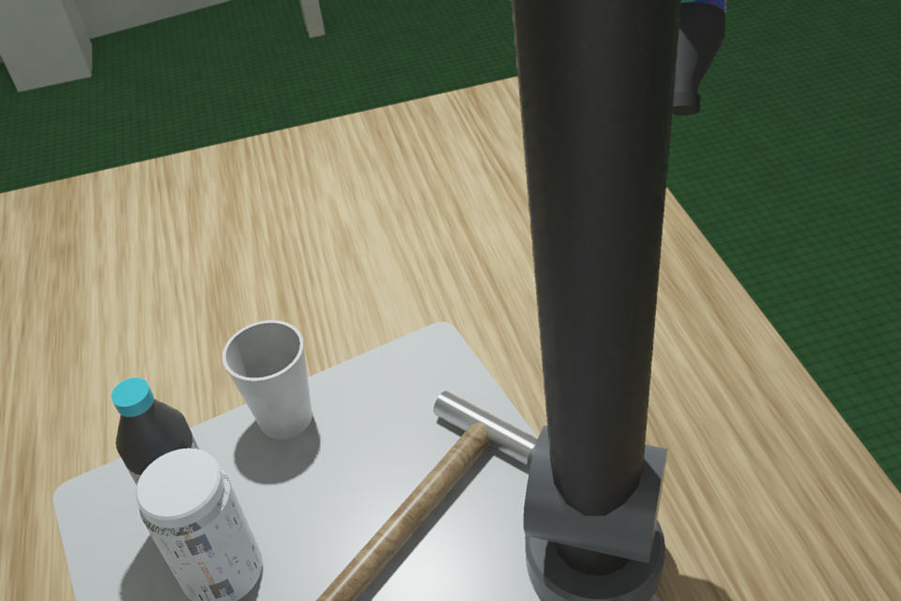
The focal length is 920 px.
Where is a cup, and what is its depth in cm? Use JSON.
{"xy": [276, 392], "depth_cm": 84.8}
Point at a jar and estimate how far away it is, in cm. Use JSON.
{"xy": [199, 526], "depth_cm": 70.2}
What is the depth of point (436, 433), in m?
0.90
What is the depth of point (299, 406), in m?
0.88
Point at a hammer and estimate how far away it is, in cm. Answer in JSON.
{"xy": [432, 489], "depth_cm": 82.2}
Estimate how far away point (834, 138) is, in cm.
261.5
